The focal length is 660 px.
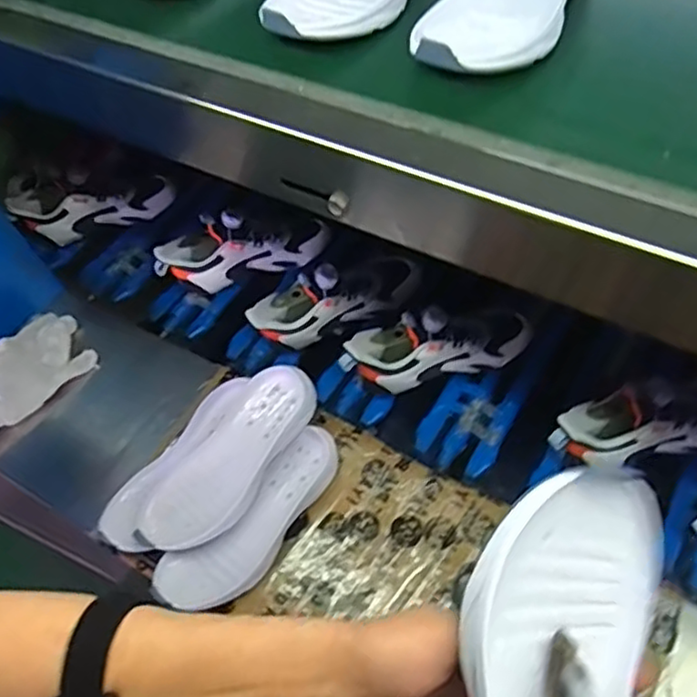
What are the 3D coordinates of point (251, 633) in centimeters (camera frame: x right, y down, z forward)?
(-4.9, 14.5, 34.1)

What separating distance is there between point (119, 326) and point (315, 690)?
752mm

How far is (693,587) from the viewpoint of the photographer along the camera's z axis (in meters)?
0.634

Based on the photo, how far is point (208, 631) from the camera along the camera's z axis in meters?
0.342

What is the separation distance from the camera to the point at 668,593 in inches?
24.36

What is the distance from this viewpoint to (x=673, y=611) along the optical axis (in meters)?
0.598

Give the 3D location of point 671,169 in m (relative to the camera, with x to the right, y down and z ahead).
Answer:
(0.200, -0.111, 0.400)

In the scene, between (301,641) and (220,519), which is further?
(220,519)

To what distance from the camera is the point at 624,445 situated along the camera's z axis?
26.11 inches

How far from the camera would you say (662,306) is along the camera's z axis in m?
0.736

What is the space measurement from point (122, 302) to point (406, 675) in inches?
30.40

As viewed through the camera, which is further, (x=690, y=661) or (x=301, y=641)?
(x=690, y=661)

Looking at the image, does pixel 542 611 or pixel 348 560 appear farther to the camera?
pixel 348 560

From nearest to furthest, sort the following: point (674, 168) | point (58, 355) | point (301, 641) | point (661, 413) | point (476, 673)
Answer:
point (476, 673) < point (301, 641) < point (674, 168) < point (661, 413) < point (58, 355)

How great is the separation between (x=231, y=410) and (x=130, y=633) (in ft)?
1.287

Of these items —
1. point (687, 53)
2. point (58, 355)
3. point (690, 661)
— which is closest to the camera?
point (687, 53)

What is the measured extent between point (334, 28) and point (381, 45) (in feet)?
0.127

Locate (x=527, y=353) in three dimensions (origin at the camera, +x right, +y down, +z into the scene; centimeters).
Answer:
(22.1, 0.7, 80.4)

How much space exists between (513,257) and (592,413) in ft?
0.756

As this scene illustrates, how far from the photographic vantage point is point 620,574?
0.318 meters

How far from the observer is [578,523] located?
0.310 metres

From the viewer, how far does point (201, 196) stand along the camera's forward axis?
102.8cm

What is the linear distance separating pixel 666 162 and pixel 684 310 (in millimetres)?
377
